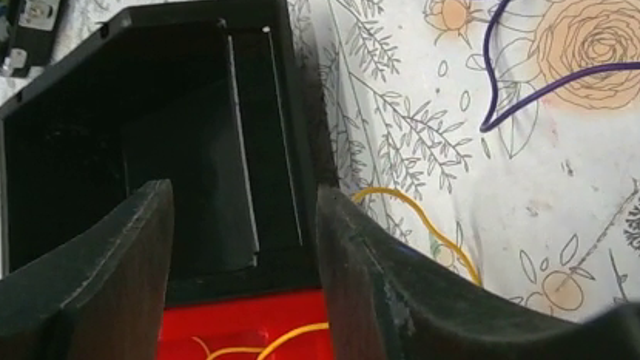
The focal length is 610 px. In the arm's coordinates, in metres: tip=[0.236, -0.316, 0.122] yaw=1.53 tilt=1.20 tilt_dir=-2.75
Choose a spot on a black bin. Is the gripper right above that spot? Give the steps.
Black bin: at (181, 95)
Spot straight below the gripper: (457, 200)
Error right in the image: about -0.154 m
Error up in the image: about 0.057 m
Image right, in the arm's axes = (cos(yaw), sin(yaw)) = (cos(1.53), sin(1.53)) = (0.041, 0.999)
Image up, in the arm's axes = (-sin(yaw), cos(yaw)) = (-0.999, 0.041)
Move = error right * image right + error up * image up = -0.154 * (0.041, 0.999) + 0.057 * (-0.999, 0.041) = (-0.063, -0.152) m
Goal = tip + move = (0.236, -0.316) + (-0.063, -0.152) = (0.173, -0.468) m
Distance to move = sqrt((-0.063)^2 + (-0.152)^2) = 0.165 m
Lined up (within 0.02 m)? 0.165 >= 0.02, so no
